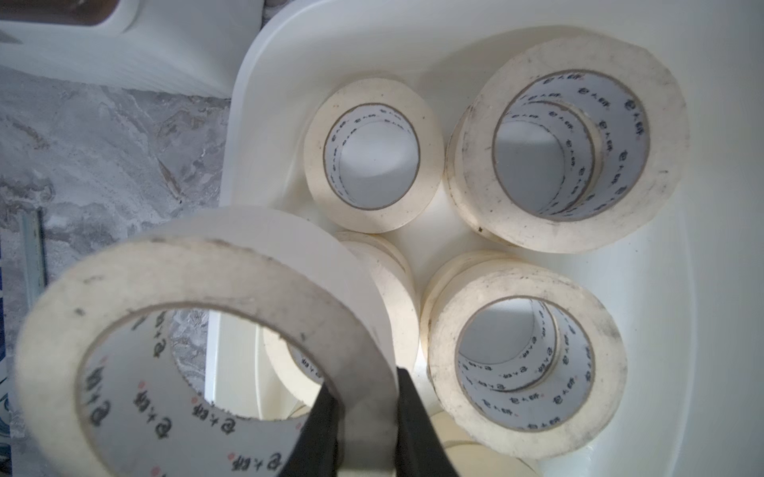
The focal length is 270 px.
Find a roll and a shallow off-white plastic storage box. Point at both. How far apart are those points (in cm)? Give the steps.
Roll: pixel (372, 154), depth ≈ 25.8 cm
Shallow off-white plastic storage box: pixel (677, 279), depth ≈ 19.5 cm
Difference in the image plane ≈ 24.5 cm
Depth difference = 25.8 - 19.5 = 6.3 cm
Total distance = √(difference in the image plane² + depth difference²) = √(24.5² + 6.3²) = 25.3 cm
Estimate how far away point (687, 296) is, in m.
0.188
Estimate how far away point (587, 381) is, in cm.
16.5
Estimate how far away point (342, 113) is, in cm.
22.8
